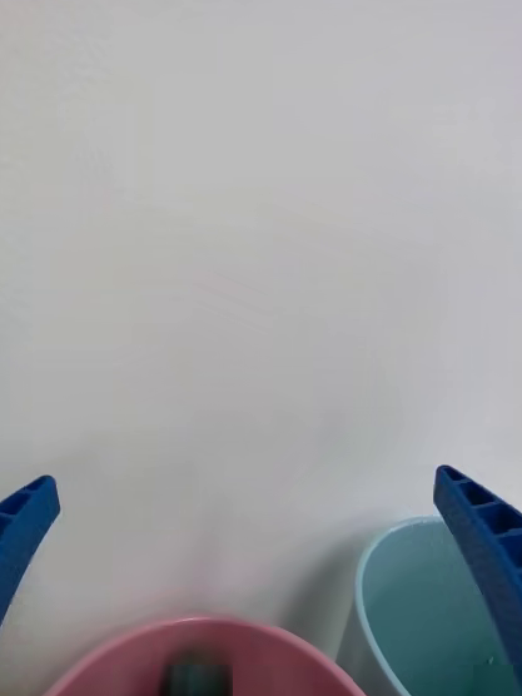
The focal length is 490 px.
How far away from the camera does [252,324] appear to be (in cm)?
24.8

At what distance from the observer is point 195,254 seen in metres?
0.23

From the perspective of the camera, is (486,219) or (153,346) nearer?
(153,346)

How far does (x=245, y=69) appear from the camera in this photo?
0.702 feet

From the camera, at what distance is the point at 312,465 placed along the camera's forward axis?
0.962 ft

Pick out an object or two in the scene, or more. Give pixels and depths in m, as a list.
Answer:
- cap [197, 694]: 0.244 m

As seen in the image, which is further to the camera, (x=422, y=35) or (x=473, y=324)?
(x=473, y=324)

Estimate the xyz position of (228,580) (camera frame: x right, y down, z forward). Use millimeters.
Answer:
(-19, 137, 290)

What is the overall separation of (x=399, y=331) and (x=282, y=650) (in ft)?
0.61

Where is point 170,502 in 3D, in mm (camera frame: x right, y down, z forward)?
(-46, 79, 250)

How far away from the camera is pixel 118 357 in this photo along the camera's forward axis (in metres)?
0.22

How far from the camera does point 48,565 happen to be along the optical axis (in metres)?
0.23

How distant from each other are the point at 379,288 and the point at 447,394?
109 mm

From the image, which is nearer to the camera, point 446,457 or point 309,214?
point 309,214

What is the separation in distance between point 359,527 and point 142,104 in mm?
292

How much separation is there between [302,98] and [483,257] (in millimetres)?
157

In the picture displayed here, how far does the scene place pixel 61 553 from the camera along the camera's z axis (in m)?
0.23

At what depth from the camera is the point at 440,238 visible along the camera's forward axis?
0.955 ft
